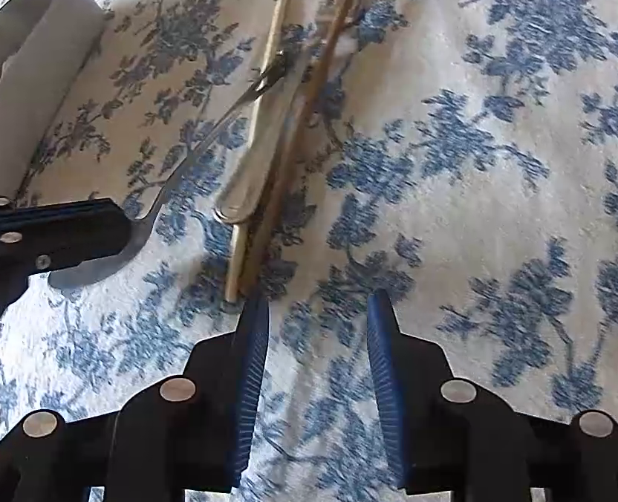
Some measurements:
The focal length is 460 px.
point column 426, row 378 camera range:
0.087 m
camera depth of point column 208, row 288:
0.190 m
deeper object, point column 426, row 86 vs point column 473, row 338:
point column 426, row 86
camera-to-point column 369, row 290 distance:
0.168 m
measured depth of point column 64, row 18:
0.271 m
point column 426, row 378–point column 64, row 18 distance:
0.336 m
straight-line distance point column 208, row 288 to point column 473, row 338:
0.108 m
